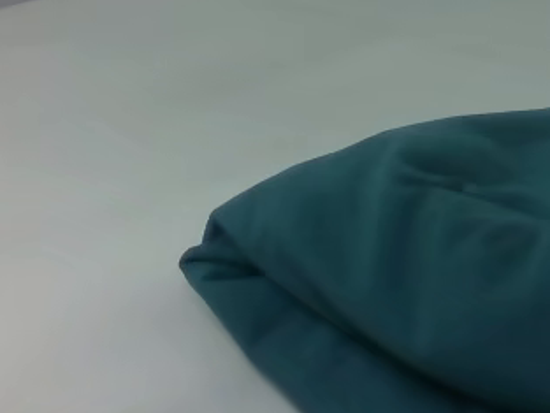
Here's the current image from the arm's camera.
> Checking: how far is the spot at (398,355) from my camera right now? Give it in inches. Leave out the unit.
14.7
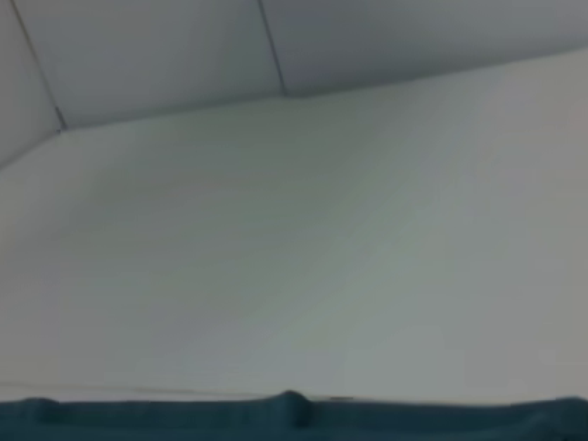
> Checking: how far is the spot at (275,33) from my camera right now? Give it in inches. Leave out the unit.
41.9
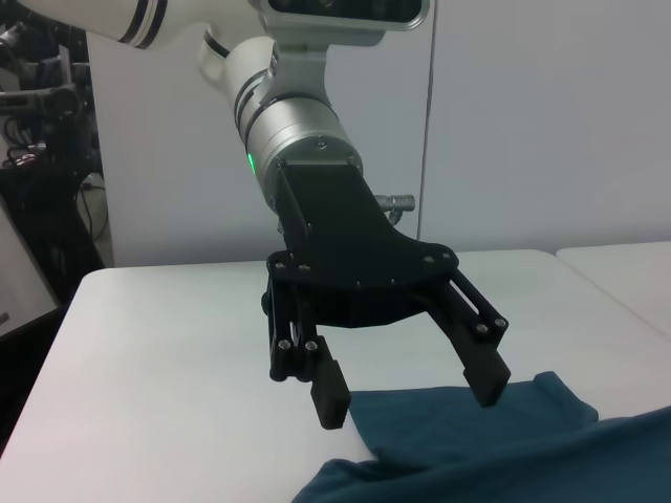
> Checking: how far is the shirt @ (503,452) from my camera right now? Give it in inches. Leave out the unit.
17.6
